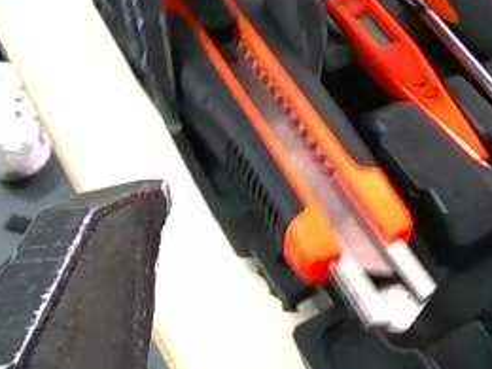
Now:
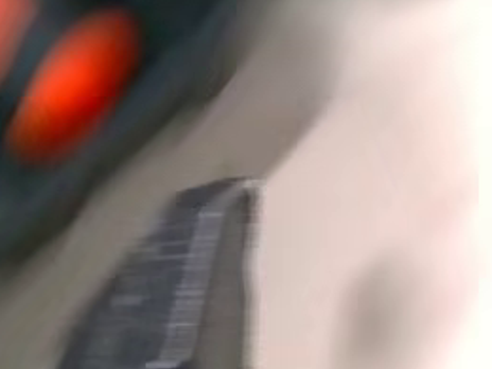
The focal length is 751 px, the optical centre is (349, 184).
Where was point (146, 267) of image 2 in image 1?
on the gripper
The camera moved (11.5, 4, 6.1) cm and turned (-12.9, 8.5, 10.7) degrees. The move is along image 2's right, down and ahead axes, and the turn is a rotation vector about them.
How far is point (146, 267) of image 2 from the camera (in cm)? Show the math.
In image 1: it moves with the camera, so can't triangulate
Estimated depth ~ 7.4 cm
